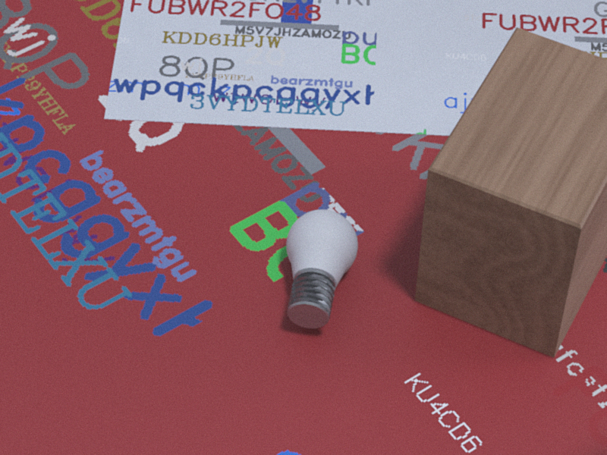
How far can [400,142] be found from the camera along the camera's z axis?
24.39 inches

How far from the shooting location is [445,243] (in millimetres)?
546

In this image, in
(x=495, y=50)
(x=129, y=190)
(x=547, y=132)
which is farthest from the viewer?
(x=495, y=50)

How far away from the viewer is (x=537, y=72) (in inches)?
21.62

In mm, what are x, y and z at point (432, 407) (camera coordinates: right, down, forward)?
(40, 56, 551)

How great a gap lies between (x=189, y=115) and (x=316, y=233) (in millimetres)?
86

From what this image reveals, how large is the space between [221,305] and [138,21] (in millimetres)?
134

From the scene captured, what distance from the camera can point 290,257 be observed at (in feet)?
1.874

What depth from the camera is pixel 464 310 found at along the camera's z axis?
0.566 meters

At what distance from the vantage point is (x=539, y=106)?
1.772 ft

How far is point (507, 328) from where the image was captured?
56.3cm

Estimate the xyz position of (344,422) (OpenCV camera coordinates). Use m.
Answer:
(0.013, 0.060, 0.547)

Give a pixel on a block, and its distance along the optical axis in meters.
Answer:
[520, 196], 0.517 meters

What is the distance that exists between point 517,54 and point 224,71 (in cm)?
12.8

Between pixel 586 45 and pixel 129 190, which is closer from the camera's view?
pixel 129 190

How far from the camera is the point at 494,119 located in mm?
537

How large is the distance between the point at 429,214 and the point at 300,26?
140 mm

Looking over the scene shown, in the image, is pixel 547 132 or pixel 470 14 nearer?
pixel 547 132
